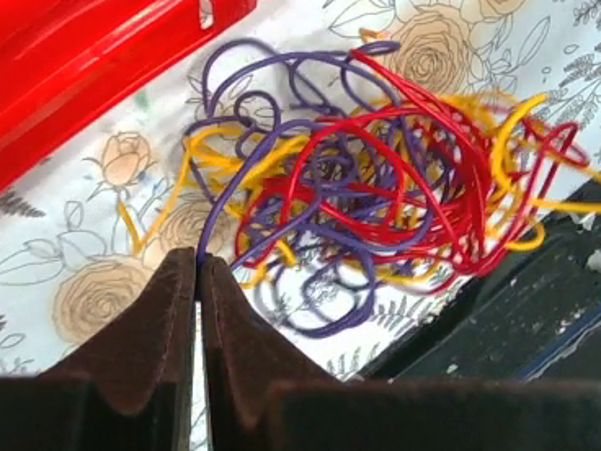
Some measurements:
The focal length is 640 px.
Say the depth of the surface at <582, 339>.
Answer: About 14.5 inches
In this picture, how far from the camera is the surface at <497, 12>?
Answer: About 9.7 inches
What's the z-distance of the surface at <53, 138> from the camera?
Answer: About 6.2 inches
